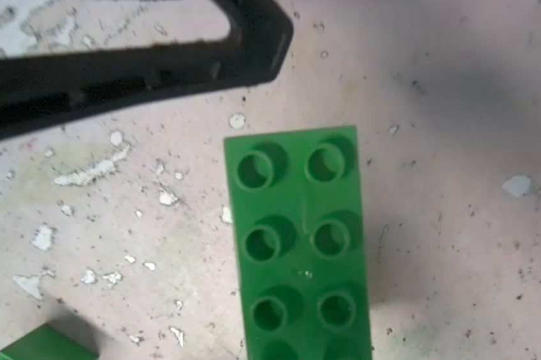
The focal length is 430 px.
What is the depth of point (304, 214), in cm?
10.2
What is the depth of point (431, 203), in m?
0.199
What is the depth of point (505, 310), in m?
0.203
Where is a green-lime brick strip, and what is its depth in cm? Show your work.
Position in the image: (301, 264)
Endpoints: (247, 358), (372, 348)
Size in the image = √((372 - 247)² + (358 - 348)²) = 125 px
Physical size ≈ 3.1 cm
Depth = focal length × physical size / size in the image = 430 × 3.1 / 125 = 10.7 cm
